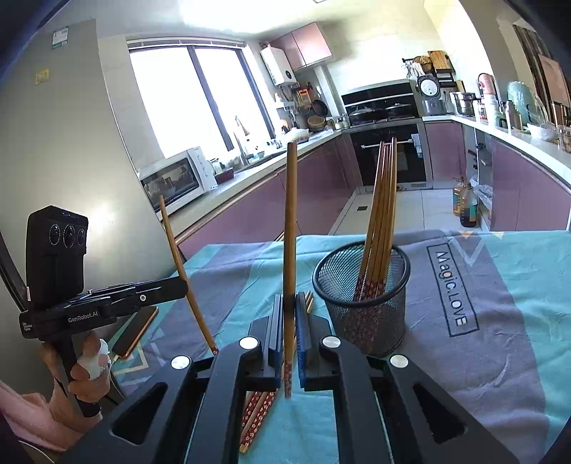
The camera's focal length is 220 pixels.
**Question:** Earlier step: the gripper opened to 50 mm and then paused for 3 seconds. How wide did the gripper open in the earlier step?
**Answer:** The gripper opened to 50 mm.

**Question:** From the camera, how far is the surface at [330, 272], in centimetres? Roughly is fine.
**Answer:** 22 centimeters

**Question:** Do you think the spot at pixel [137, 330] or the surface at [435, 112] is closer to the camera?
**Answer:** the spot at pixel [137, 330]

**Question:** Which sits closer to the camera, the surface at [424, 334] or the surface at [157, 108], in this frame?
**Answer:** the surface at [424, 334]

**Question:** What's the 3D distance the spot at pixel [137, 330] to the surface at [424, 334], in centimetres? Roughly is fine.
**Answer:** 50 centimeters

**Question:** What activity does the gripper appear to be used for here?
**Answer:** Putting sticks into a container

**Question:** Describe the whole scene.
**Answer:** A black gripper reaches over a table with a blue and purple patterned covering, where a dark mesh cup holds several wooden sticks and more sticks lie or stand nearby. A hand is visible at the lower left beside another black device. Behind the table is a kitchen with purple cabinets, white counters, an oven and a bright window.

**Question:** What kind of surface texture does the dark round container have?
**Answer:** A mesh of small holes

